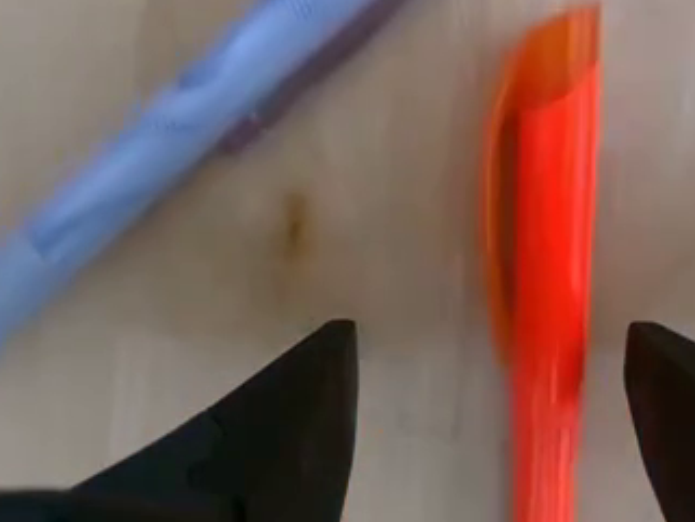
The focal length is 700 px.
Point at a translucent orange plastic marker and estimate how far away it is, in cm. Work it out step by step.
Location: (546, 271)
Edge pixels: (489, 304), (586, 310)
Apparent span = √((586 − 489)² + (310 − 304)²) = 97 px
True span ≈ 1.5 cm
Depth = focal length × true span ÷ apparent span = 700 × 1.5 ÷ 97 = 10.8 cm
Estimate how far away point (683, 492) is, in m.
0.086
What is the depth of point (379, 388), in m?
0.118
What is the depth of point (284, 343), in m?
0.116
